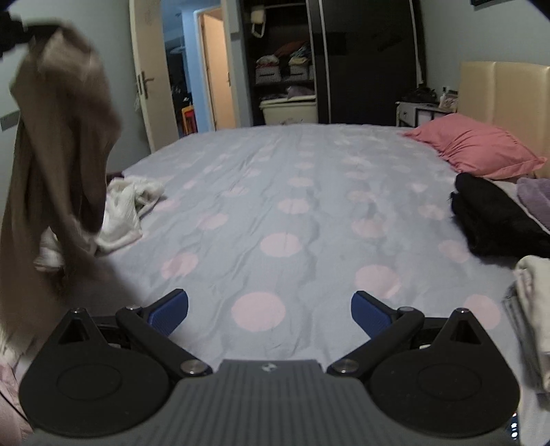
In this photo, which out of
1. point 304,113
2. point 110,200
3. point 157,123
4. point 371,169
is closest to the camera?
point 110,200

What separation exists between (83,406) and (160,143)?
8.152ft

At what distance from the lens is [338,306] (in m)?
0.329

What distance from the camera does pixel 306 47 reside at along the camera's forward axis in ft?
7.248

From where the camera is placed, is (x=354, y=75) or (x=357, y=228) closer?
(x=357, y=228)

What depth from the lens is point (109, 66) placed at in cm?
146.2

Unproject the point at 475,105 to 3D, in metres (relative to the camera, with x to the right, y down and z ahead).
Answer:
(1.225, -0.757, 1.036)

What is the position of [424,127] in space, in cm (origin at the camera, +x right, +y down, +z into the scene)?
(79.7, -54.1, 109.3)

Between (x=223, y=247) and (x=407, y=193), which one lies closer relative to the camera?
(x=223, y=247)

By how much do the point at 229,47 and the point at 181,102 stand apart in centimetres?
192.4

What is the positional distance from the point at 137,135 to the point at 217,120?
1.903 m

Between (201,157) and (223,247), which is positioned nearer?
(223,247)

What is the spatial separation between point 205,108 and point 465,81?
336.4cm

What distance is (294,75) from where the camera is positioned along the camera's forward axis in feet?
7.484

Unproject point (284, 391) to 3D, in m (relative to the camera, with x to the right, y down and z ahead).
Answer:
(0.003, 0.035, 0.048)

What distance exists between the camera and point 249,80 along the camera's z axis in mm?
2281

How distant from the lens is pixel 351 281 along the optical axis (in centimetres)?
36.6

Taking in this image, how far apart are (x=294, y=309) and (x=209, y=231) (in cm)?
26.7

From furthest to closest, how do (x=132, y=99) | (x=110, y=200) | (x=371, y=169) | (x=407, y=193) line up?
(x=132, y=99) > (x=371, y=169) > (x=407, y=193) > (x=110, y=200)

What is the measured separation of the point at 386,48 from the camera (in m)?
1.781

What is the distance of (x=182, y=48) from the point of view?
10.155ft

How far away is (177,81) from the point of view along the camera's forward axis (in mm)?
3423

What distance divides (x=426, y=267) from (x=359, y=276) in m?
0.122
